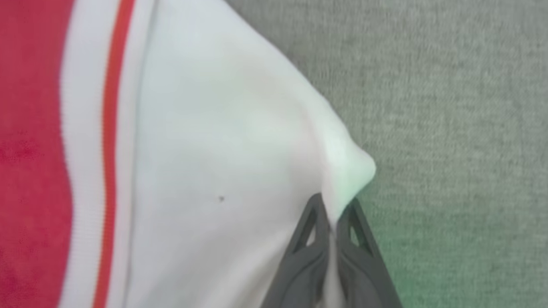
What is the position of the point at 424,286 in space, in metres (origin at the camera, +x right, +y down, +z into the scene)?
(0.047, 0.042, 0.099)

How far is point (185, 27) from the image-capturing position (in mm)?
101

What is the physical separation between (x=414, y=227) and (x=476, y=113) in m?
0.04

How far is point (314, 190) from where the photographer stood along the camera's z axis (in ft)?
0.31

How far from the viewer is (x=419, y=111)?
105 mm

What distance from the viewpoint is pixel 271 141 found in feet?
0.32

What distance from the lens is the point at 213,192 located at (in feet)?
0.32

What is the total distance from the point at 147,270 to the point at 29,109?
2.11 inches

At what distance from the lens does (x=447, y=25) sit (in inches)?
4.26

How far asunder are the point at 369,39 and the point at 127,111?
0.256ft

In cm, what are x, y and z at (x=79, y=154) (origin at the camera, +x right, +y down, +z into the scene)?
(-5.2, 0.0, 9.8)

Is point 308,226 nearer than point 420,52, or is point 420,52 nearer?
point 308,226

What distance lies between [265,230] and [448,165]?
6.2cm

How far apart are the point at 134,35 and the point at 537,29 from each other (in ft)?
0.45

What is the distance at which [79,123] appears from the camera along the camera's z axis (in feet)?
0.32

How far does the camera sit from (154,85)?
0.330 ft

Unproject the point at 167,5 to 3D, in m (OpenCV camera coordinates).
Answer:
(-0.031, -0.044, 0.102)

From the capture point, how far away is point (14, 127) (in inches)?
3.84

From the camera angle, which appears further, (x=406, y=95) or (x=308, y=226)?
(x=406, y=95)

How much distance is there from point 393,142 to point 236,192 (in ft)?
0.17
